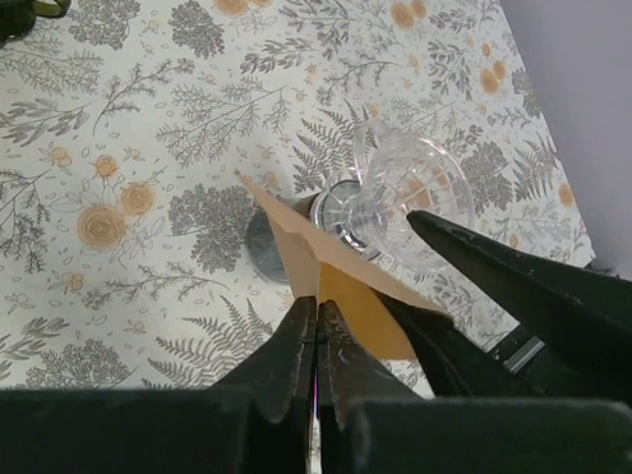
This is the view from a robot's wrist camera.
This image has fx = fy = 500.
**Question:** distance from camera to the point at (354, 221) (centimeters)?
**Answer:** 39.6

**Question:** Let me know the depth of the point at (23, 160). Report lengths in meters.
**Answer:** 0.414

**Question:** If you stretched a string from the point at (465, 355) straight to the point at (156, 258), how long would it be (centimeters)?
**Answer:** 36.7

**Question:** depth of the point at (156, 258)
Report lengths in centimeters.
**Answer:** 45.9

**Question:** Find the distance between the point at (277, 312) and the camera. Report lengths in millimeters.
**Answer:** 515

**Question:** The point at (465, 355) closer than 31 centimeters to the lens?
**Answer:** yep

